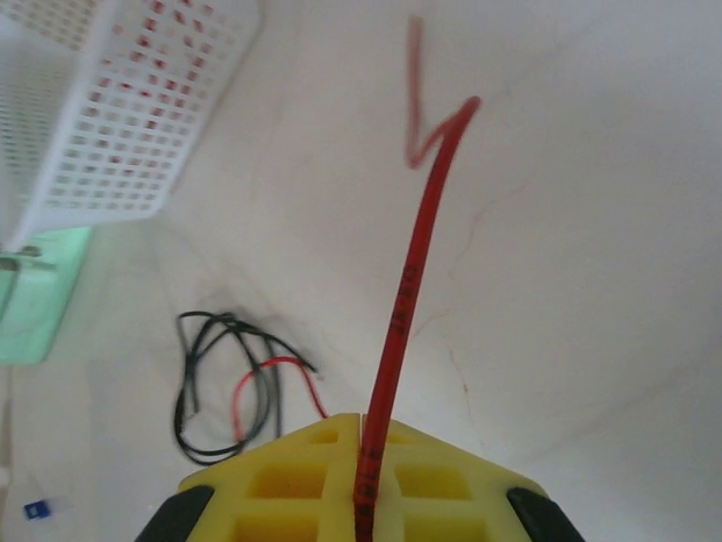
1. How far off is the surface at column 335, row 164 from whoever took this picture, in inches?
10.3 inches.
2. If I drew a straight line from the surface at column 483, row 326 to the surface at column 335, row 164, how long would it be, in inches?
5.0 inches.
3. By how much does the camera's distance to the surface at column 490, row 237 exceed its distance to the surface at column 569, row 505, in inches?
1.2 inches.
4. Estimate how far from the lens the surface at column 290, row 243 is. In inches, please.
11.0 inches.
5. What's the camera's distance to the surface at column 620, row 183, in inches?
6.7 inches.
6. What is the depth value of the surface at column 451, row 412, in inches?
8.0 inches.
